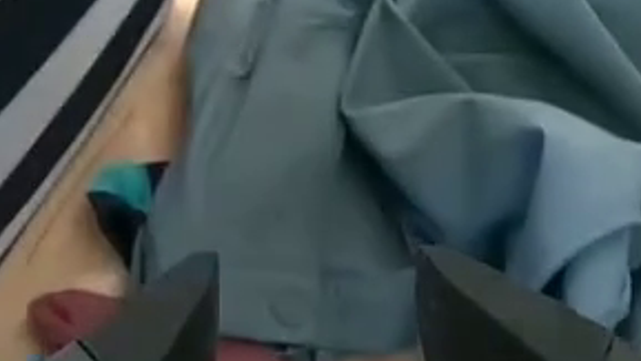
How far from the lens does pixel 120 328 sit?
7.7cm

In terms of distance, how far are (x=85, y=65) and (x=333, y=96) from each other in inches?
5.56

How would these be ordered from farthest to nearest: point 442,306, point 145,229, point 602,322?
1. point 145,229
2. point 602,322
3. point 442,306

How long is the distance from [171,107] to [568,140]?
0.24 m

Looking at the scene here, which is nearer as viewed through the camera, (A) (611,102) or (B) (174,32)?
(A) (611,102)

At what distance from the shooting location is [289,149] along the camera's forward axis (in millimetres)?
386

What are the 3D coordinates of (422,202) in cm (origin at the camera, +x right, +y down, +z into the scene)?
(4.9, 1.1, 36.5)

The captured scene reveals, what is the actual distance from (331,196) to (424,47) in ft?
0.33

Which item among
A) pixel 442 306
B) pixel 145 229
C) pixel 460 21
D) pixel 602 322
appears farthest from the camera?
pixel 460 21

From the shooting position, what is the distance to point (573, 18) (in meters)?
0.40

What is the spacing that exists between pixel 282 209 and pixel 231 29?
0.408 ft

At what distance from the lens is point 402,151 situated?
14.63 inches

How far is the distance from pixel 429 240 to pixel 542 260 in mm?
82

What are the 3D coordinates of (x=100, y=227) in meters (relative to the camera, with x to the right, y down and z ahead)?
(-0.118, 0.025, 0.376)

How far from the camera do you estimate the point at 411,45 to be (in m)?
0.41

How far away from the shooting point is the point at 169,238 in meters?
0.35

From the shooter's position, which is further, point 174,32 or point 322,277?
point 174,32

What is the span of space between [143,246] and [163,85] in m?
0.14

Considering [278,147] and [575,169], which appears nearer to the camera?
[575,169]

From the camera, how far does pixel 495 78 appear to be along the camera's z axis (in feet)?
1.38

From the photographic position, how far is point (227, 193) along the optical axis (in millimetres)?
369

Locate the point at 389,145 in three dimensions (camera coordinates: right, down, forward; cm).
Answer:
(3.4, -1.9, 37.6)

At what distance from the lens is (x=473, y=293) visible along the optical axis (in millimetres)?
89
